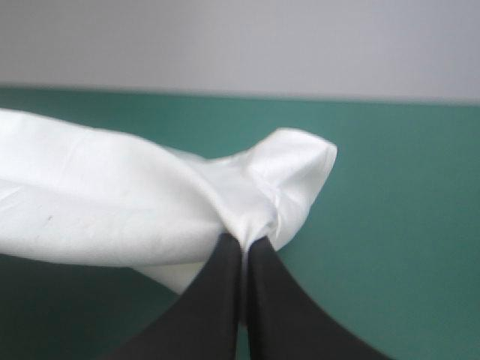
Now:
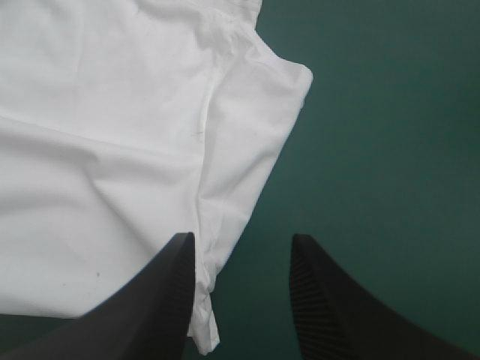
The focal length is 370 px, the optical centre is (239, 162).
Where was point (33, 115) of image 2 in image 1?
out of view
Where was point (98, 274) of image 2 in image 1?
out of view
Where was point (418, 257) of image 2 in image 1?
out of view
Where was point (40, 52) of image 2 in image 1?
out of view
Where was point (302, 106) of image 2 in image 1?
out of view
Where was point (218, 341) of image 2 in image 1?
out of view
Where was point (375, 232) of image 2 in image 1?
out of view
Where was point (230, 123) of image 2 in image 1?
out of view
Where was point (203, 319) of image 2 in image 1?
out of view
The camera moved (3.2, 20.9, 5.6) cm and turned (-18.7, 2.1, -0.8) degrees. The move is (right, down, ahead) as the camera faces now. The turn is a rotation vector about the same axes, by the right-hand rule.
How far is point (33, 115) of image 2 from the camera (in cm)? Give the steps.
In image 1: out of view, so can't triangulate
Depth: about 32.4 cm
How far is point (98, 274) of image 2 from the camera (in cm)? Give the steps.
In image 1: out of view, so can't triangulate
Depth: about 31.2 cm
